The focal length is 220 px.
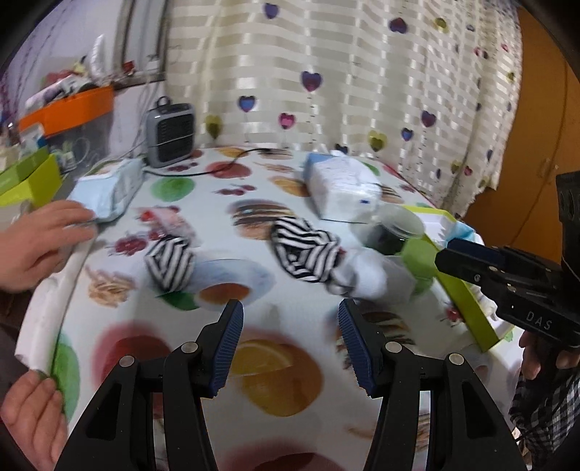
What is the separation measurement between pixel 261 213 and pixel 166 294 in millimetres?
177

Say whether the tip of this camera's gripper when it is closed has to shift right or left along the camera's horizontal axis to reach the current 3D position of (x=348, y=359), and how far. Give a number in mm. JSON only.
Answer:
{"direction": "right", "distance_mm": 53}

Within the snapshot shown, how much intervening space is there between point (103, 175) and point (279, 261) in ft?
0.911

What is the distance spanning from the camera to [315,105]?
55.0 centimetres

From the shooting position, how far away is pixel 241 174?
0.416m

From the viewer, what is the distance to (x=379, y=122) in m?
0.589

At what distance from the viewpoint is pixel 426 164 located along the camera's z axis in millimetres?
736

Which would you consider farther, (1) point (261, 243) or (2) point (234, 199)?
(2) point (234, 199)

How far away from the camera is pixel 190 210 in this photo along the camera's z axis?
30.2 cm

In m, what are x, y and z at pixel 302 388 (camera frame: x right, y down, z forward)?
(0.010, 0.115, 0.154)

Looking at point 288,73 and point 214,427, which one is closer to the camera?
point 214,427

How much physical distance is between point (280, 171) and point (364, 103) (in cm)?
36.3

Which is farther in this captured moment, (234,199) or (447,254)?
(234,199)

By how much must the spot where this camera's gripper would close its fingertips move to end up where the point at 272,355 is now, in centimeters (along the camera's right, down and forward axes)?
(-1.5, 5.8, 4.2)

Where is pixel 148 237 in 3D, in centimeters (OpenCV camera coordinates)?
(-18.3, -1.1, 24.8)

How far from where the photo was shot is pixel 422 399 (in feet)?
0.480

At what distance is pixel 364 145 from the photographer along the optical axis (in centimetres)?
65.1

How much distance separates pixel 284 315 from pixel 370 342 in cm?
13.3

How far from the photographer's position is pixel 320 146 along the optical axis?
24.78 inches

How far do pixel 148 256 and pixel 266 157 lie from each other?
0.391 meters

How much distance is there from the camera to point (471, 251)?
0.145 m

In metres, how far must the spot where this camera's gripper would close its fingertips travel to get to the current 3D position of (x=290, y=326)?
0.077

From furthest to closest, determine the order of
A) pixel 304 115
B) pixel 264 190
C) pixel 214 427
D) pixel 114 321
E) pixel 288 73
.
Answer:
pixel 304 115 → pixel 288 73 → pixel 264 190 → pixel 114 321 → pixel 214 427

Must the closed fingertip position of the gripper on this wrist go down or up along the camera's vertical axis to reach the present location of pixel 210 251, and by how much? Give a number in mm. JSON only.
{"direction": "up", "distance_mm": 29}

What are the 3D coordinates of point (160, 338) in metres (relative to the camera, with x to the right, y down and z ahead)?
(-0.114, 0.081, 0.162)

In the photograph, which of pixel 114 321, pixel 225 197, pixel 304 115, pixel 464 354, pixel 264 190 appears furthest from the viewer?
pixel 304 115
